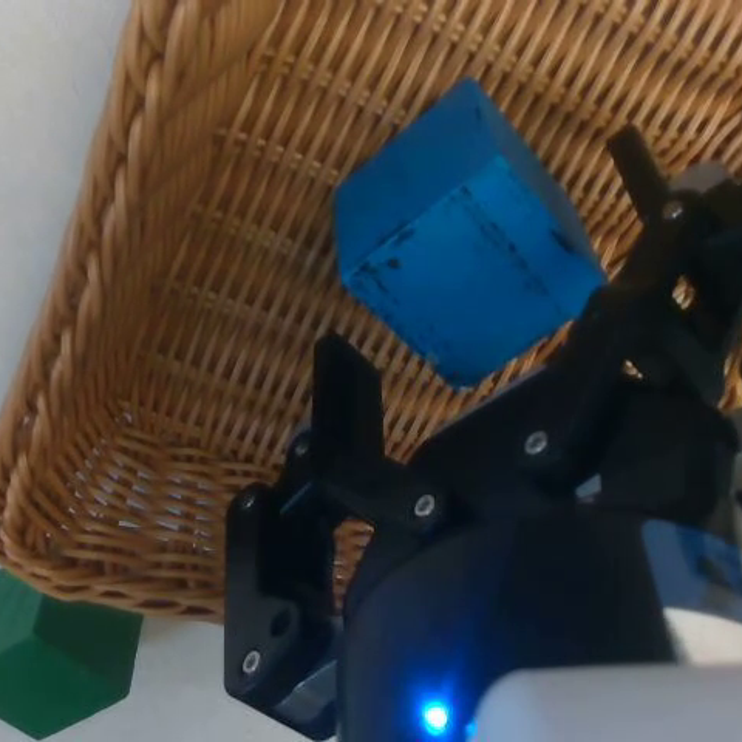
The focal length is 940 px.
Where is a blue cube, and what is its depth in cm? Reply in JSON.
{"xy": [464, 246], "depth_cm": 22.3}
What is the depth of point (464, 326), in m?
0.24
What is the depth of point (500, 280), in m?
0.23
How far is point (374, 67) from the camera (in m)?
0.25
